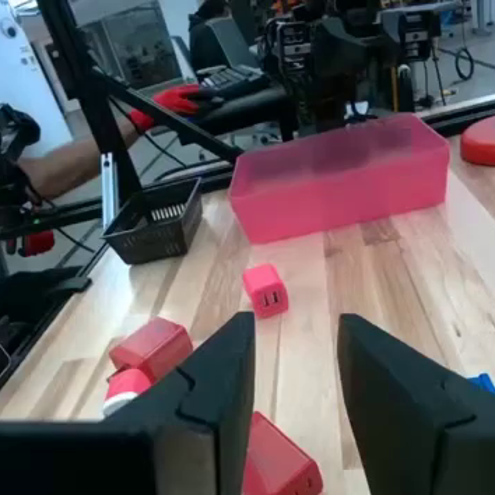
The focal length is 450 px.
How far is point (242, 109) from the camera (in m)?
1.116
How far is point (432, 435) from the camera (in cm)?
6.0
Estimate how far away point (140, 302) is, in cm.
50.3
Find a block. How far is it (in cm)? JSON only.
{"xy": [264, 287], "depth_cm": 40.4}
